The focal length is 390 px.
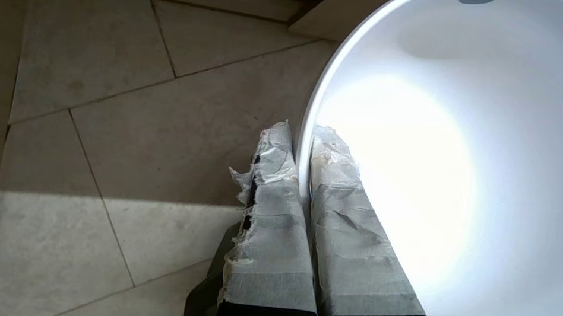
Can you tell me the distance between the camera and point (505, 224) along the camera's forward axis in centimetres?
14.3

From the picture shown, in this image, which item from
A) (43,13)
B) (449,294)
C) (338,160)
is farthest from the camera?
(43,13)

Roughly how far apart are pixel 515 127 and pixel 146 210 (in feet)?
2.08

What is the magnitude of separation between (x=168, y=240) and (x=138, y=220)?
6.5cm

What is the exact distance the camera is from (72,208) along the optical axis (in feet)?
2.11

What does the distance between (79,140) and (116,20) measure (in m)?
0.21

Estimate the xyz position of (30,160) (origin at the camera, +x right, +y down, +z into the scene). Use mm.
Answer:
(-416, 5, 620)

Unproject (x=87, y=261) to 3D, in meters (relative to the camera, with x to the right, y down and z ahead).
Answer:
(-0.339, 0.180, 0.655)

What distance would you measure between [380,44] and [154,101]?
0.60 meters

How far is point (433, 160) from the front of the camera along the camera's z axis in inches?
6.02

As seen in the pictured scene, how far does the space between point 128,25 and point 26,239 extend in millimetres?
399

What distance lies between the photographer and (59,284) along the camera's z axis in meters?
0.64

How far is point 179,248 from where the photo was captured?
2.287 ft

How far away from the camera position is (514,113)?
139mm

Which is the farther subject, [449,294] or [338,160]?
[449,294]

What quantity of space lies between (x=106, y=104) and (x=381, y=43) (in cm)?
62.1

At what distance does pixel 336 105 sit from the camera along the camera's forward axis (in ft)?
0.44

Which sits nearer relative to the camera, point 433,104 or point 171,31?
point 433,104

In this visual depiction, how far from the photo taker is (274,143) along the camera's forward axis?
0.338 feet

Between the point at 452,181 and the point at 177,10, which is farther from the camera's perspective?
the point at 177,10

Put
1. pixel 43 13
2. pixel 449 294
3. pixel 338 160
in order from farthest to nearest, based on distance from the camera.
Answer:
pixel 43 13
pixel 449 294
pixel 338 160

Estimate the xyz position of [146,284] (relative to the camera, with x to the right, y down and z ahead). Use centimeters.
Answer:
(-24.5, 22.9, 68.4)

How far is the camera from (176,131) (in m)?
0.68
